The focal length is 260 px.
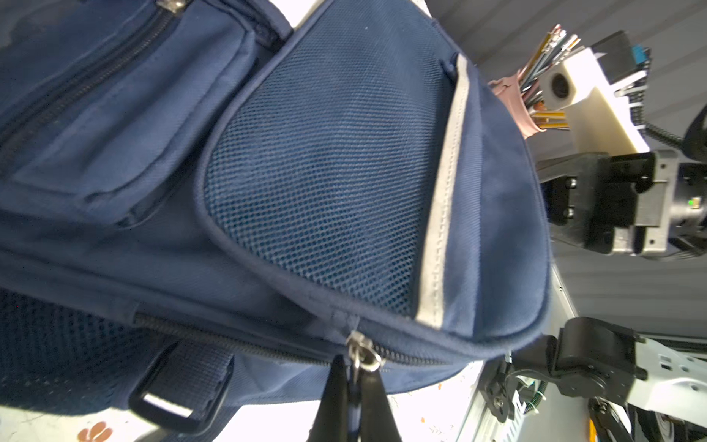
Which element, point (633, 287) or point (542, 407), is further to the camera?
point (633, 287)

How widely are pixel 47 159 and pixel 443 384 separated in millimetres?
394

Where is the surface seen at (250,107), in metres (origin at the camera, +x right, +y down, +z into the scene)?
(-0.039, -0.040, 0.096)

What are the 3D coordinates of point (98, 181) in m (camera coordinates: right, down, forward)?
(-0.080, -0.012, 0.079)

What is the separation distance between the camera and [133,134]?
85 mm

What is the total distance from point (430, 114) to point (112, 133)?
13.9cm

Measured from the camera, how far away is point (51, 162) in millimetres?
77

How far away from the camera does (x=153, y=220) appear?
0.088 m

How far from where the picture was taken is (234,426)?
0.641 ft

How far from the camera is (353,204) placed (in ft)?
0.299

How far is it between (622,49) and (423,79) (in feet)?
0.500

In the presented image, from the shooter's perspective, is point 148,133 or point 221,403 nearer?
point 148,133

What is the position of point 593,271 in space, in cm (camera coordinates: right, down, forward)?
(54.4, 10.7, 58.3)

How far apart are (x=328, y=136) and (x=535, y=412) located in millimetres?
555

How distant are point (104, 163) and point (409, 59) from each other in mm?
159

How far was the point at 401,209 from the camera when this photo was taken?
0.096 m

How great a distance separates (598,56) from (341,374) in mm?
264

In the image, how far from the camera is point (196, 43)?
0.107 meters

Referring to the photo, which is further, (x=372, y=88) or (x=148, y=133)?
(x=372, y=88)

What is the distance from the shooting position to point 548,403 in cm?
46.6

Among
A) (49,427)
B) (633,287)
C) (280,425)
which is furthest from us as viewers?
(633,287)

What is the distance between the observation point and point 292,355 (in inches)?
3.82

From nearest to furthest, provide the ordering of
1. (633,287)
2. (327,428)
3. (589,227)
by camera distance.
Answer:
(327,428) → (589,227) → (633,287)
